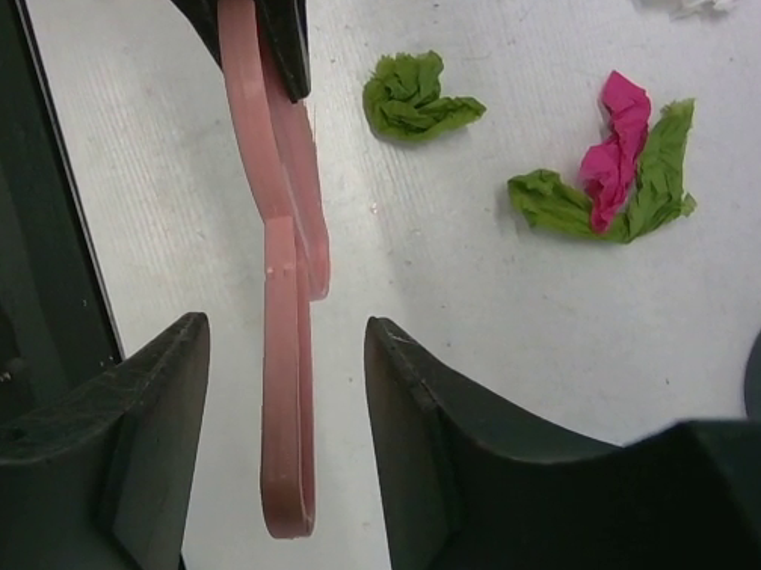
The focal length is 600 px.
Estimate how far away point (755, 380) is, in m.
0.389
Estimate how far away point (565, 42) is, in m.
0.400
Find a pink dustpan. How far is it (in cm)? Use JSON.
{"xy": [277, 147], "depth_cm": 15.4}
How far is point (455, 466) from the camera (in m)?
0.074
